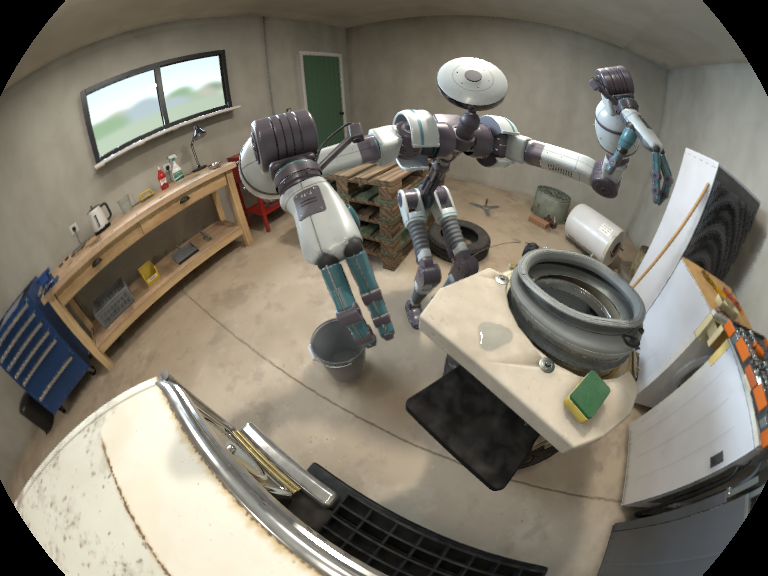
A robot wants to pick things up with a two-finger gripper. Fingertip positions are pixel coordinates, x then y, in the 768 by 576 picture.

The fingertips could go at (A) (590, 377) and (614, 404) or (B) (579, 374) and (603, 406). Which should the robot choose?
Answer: B

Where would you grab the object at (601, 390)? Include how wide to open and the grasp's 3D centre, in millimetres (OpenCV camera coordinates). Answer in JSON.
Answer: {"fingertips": [[572, 383], [597, 413]], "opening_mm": 85, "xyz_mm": [390, 214, 362]}

